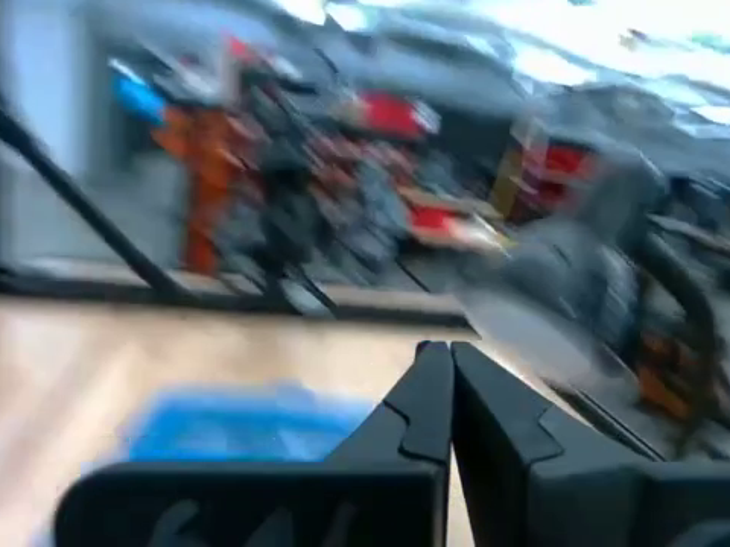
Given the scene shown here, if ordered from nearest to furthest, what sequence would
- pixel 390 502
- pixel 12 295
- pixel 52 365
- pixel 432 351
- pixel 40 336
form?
pixel 390 502
pixel 432 351
pixel 52 365
pixel 40 336
pixel 12 295

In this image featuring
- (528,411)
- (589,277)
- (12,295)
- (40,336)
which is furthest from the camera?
(12,295)

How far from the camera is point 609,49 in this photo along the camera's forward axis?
3.06 meters

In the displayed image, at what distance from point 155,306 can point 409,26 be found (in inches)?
115.92

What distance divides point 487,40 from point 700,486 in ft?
11.50

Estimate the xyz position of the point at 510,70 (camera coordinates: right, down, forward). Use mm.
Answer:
(938, -1308, 3123)

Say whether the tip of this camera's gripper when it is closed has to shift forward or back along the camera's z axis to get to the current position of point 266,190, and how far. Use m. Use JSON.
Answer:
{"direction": "forward", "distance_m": 0.492}

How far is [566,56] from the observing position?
3.08 meters

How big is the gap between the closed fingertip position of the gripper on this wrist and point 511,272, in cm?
19.0

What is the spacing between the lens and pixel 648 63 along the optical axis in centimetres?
303.0

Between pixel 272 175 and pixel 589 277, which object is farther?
pixel 272 175

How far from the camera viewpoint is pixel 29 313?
615mm

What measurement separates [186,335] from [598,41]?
3364 mm

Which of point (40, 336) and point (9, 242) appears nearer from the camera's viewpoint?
point (40, 336)

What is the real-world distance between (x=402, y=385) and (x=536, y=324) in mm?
220

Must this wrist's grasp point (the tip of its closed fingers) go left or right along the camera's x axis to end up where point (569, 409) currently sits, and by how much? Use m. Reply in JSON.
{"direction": "right", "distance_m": 0.224}

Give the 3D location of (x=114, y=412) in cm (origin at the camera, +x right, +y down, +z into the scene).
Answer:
(-21.6, 12.1, 44.5)

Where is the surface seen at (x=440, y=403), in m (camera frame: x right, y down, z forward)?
(0.011, 0.020, 0.074)

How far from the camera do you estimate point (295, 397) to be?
51.4cm

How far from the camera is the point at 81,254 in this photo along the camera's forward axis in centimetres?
72.8

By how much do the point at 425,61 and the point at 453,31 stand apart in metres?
0.26

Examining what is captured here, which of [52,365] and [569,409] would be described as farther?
[569,409]

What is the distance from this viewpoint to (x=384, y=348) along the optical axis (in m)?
0.67

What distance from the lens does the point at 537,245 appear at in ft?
0.97

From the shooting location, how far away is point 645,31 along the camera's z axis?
3.00 m

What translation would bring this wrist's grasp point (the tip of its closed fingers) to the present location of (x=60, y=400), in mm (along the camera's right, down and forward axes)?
(-284, 93, 343)
